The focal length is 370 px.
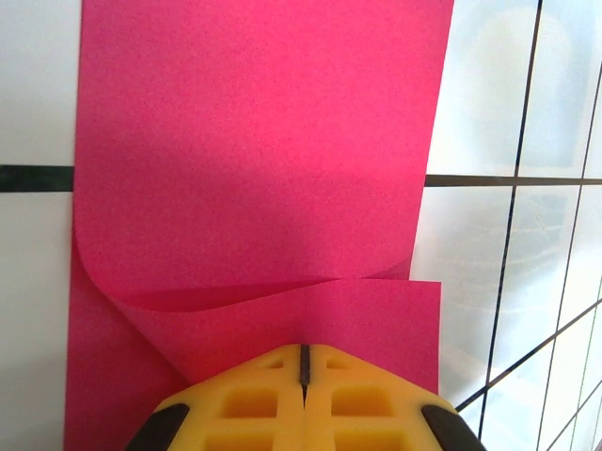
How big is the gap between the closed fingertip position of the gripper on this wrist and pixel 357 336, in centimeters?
2.0

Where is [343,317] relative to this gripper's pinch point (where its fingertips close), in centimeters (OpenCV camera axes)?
(1.1, -1.0, 0.8)

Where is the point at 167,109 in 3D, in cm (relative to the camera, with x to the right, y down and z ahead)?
(-2.3, -2.1, 6.5)

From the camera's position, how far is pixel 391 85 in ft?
0.333

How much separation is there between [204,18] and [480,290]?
146mm

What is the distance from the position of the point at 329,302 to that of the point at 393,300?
2.7cm

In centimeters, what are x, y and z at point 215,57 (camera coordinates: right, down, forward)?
(-1.6, -3.2, 6.9)

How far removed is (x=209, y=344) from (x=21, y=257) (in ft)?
0.125

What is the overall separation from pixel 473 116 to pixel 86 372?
0.446ft

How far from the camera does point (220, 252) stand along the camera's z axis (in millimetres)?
77

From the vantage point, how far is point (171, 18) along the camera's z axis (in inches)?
2.48

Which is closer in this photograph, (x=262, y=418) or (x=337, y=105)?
(x=262, y=418)

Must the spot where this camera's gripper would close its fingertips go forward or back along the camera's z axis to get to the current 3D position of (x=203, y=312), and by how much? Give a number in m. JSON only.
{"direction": "back", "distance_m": 0.018}

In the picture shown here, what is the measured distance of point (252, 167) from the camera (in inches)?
3.10

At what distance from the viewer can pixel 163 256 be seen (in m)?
0.070

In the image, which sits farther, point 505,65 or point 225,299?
point 505,65

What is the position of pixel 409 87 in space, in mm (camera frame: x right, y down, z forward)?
(32, -40, 106)

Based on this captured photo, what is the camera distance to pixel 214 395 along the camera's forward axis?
0.068 meters

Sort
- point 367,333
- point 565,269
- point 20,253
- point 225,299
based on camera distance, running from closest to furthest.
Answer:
point 20,253
point 225,299
point 367,333
point 565,269

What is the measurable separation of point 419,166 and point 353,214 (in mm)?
31

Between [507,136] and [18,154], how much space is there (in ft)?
0.530

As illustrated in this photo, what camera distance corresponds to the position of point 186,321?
0.074m

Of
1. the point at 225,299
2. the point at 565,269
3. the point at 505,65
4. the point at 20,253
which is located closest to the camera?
the point at 20,253

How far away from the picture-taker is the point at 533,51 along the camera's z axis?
0.154m

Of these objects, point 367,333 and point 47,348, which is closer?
point 47,348

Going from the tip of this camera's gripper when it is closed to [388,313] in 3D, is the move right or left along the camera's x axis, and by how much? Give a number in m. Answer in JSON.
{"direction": "right", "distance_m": 0.026}

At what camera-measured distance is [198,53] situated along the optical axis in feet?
0.220
